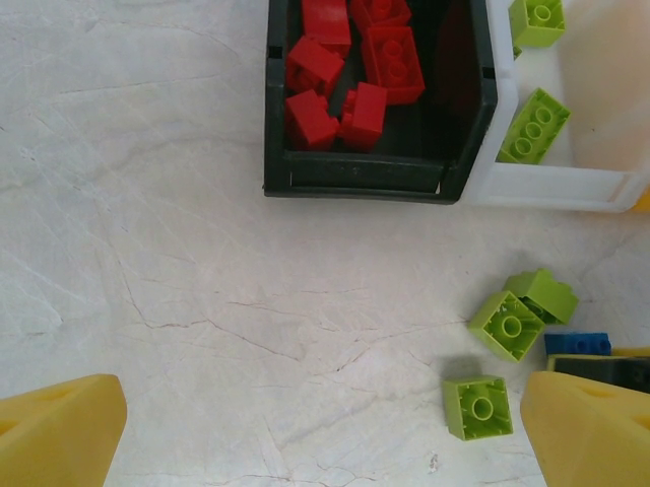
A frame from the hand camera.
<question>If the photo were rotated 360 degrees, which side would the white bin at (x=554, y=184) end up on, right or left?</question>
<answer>Right.</answer>
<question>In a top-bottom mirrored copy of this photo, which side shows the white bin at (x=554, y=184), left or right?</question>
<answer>Right.</answer>
